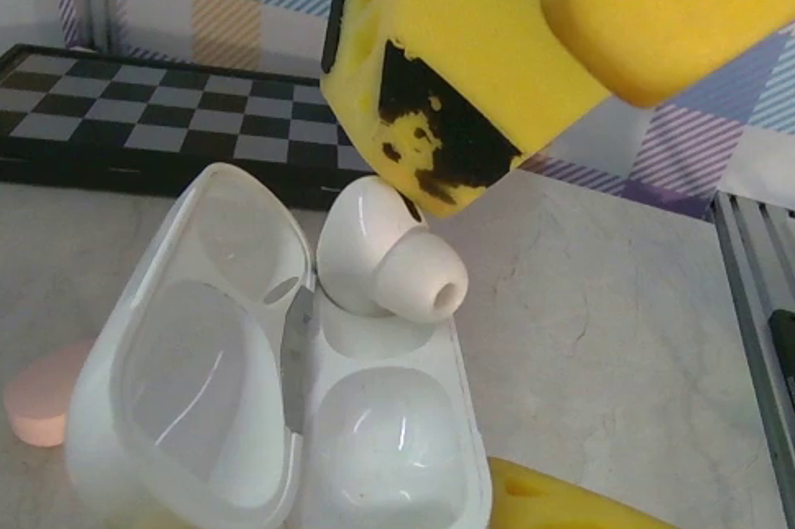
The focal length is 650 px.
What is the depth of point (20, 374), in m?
0.310
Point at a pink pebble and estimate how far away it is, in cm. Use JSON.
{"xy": [38, 398], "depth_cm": 29.8}
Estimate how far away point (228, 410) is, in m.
0.061
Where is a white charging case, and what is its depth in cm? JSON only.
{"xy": [384, 488], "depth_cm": 6.3}
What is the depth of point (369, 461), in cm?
6.6
